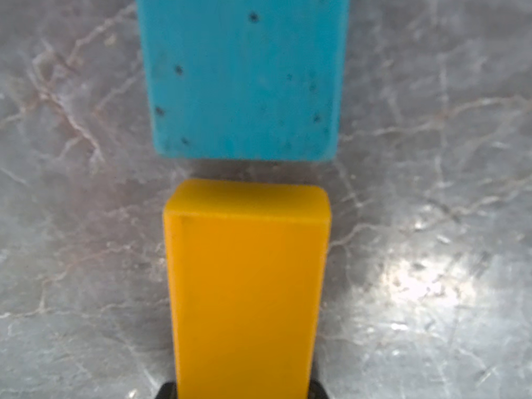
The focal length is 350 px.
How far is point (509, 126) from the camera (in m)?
0.064
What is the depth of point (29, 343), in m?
0.103
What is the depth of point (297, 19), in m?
0.048
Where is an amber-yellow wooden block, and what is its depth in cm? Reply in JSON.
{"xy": [247, 235], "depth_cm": 6.3}
